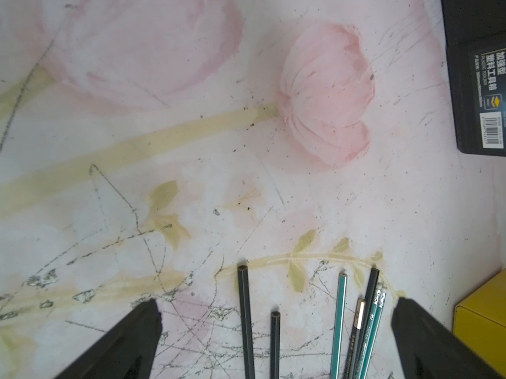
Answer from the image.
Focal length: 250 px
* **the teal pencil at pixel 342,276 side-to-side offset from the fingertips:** Right 60 mm.
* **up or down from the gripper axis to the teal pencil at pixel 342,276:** Down.
